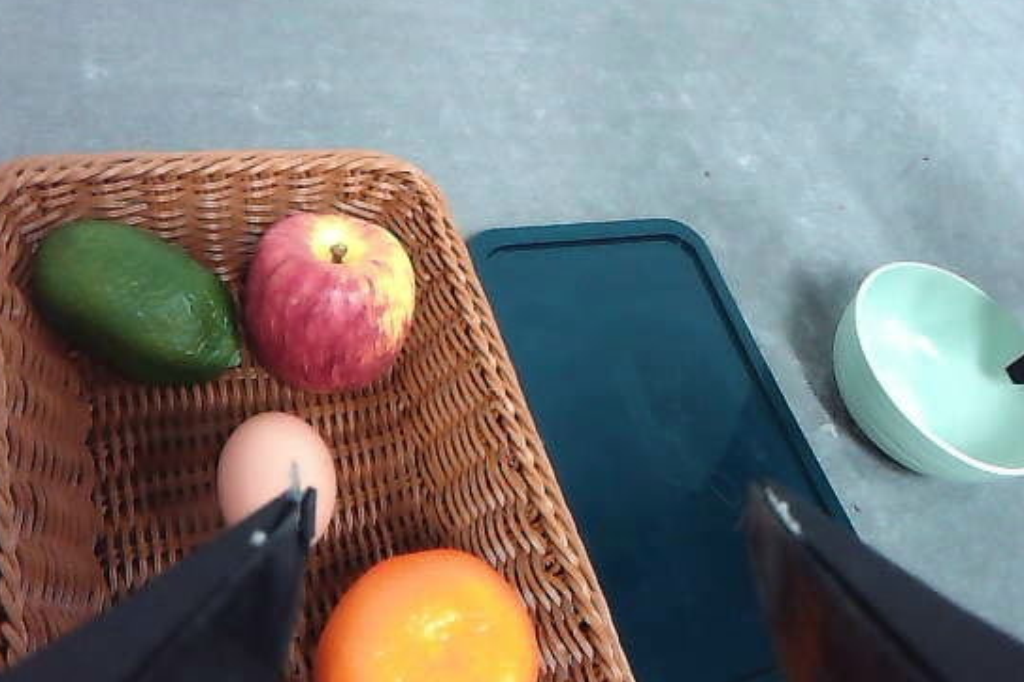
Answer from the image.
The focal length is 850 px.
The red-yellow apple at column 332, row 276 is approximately 67mm in width.
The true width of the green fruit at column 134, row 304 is 52mm.
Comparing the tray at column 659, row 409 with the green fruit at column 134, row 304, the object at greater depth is the tray.
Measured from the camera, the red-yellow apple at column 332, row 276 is 340mm away.
